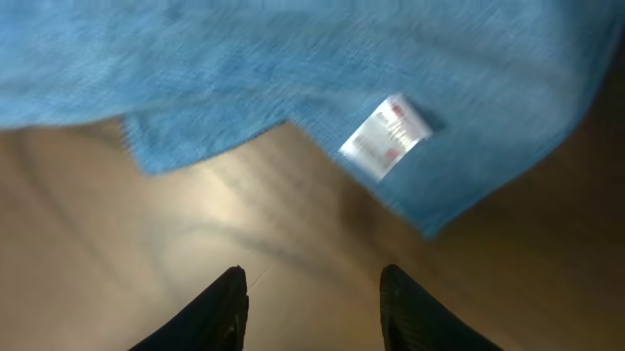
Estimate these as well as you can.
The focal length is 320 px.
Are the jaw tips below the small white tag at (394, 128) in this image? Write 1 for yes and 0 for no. 1.
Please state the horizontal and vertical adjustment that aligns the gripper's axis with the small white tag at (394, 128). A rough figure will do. Aligning the claw with the small white tag at (394, 128) in gripper coordinates takes 3 centimetres to the right and 4 centimetres up.
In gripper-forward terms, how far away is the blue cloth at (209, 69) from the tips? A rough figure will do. The approach-axis offset between the TCP and the blue cloth at (209, 69) is 7 centimetres.
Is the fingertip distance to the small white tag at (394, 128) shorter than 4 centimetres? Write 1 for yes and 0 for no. 0
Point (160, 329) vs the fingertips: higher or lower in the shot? Point (160, 329) is lower in the shot.
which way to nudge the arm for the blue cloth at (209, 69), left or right To reach the blue cloth at (209, 69), the hand has to go left.
